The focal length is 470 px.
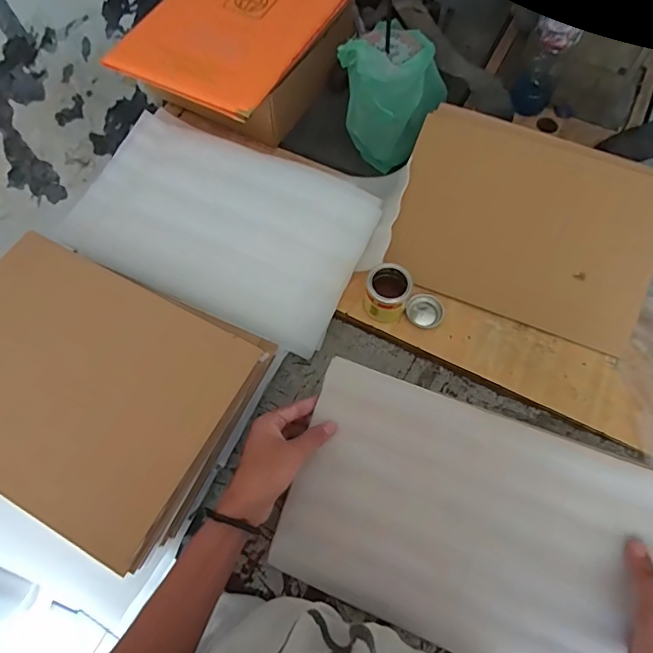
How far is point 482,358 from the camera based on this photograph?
604 millimetres

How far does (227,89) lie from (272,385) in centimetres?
39.3

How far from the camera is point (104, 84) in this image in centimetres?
115.9

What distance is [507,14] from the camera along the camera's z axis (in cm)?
88.2

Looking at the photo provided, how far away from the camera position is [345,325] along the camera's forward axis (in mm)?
627

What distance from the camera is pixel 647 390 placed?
584 mm

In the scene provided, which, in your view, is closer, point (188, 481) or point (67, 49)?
point (188, 481)

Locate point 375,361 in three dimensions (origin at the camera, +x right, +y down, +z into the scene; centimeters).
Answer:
(6.3, 4.6, 61.2)

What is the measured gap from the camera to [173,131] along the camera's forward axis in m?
0.662

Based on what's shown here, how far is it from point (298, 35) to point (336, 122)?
154 mm

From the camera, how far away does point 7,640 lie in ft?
3.414

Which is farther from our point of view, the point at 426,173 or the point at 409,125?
the point at 409,125

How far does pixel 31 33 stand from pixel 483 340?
1067 millimetres

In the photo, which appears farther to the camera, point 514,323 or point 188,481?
point 514,323

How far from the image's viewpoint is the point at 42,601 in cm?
101.1

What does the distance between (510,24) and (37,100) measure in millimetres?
985

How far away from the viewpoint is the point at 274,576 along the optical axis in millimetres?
507

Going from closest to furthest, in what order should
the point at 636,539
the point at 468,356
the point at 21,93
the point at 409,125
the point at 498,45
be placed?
1. the point at 636,539
2. the point at 468,356
3. the point at 409,125
4. the point at 498,45
5. the point at 21,93

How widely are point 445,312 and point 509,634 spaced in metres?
0.359

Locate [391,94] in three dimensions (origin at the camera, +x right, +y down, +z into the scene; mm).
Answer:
(88, -311, 631)

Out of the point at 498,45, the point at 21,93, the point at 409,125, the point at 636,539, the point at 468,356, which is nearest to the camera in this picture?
the point at 636,539

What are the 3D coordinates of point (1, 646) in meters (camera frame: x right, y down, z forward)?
(-0.714, 0.702, 1.033)

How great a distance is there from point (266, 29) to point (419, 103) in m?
0.241
